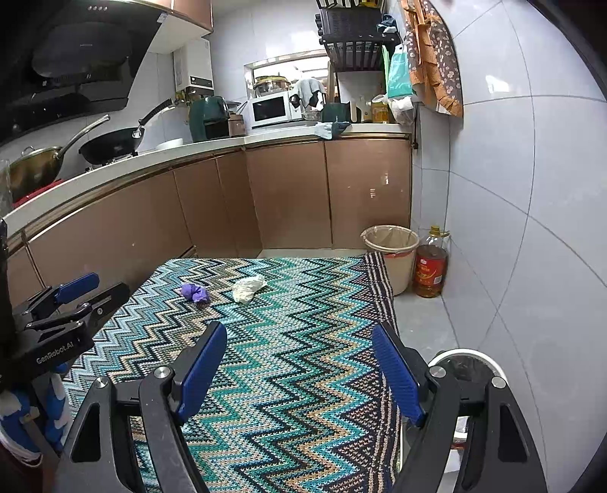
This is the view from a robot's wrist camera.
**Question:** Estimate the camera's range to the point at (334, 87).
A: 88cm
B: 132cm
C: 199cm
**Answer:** B

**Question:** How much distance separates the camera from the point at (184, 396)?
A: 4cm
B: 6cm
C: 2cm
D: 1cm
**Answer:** B

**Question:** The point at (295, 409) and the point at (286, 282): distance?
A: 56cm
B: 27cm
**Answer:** B

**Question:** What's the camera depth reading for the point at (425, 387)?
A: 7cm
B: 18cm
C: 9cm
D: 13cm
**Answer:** A

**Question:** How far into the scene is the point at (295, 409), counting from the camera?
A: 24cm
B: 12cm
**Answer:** A

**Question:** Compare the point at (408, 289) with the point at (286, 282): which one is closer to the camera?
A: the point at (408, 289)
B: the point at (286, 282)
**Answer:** B

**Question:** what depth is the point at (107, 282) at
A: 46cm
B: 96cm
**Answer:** A

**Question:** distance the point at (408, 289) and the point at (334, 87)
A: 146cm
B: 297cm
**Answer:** A

